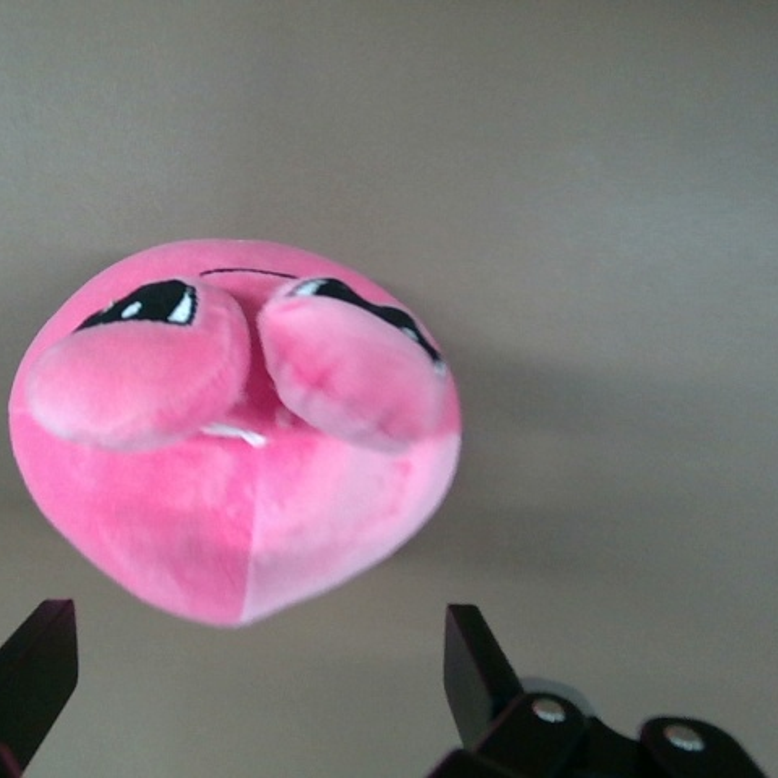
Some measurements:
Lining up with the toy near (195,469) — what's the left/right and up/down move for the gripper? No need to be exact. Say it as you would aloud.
three centimetres left / three centimetres up
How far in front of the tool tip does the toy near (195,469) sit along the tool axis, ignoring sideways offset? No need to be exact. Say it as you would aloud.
four centimetres
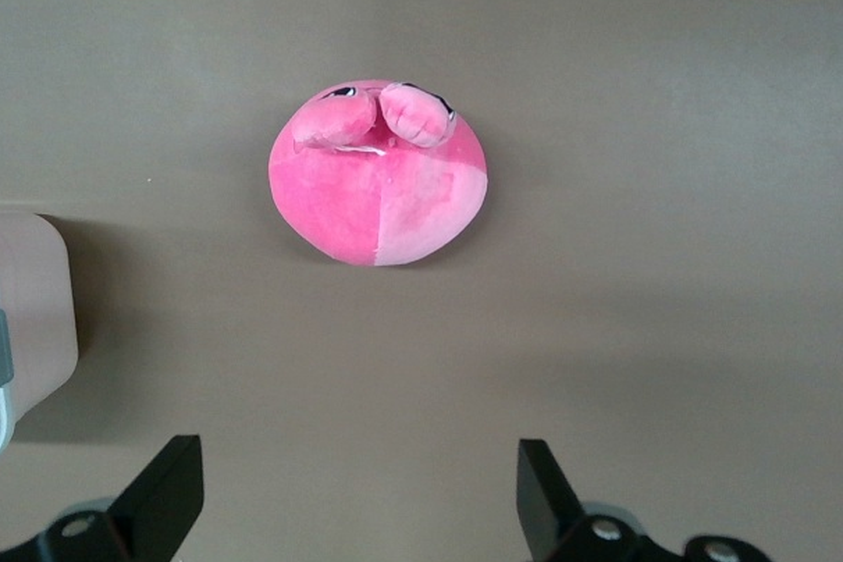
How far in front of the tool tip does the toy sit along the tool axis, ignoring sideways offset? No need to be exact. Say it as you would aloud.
twenty-five centimetres
